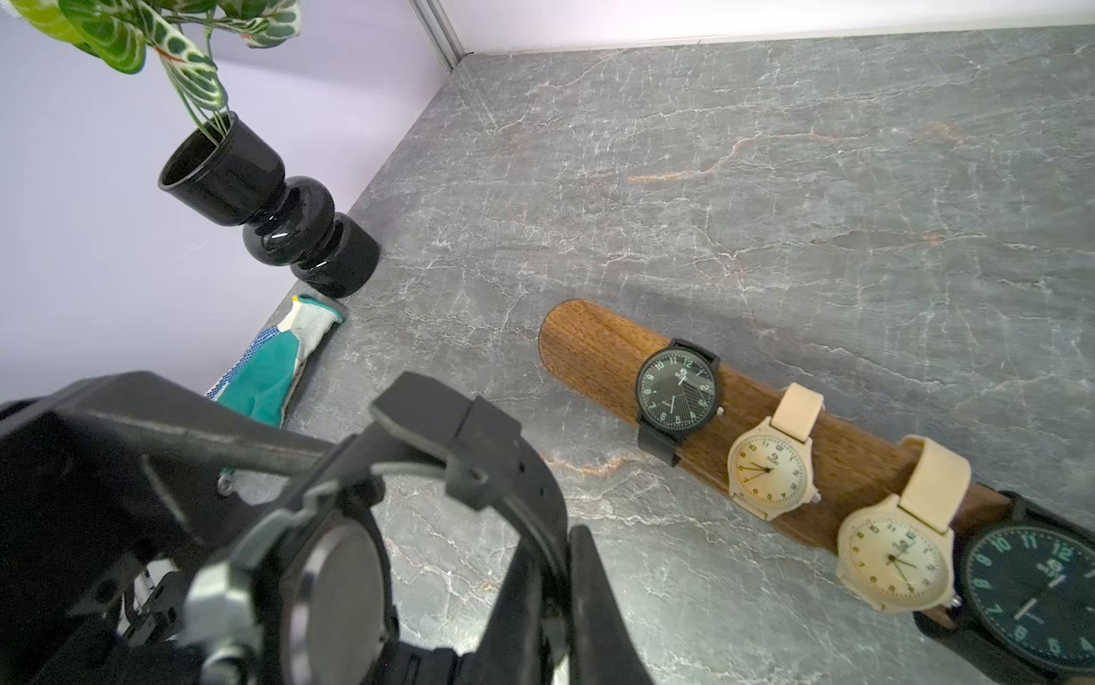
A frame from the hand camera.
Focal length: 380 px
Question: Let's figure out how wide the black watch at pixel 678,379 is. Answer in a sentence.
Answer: I'd say 37 millimeters.

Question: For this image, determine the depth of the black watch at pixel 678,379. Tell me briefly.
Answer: Depth: 192 millimeters.

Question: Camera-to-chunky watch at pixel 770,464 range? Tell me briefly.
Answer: Looks like 164 millimeters.

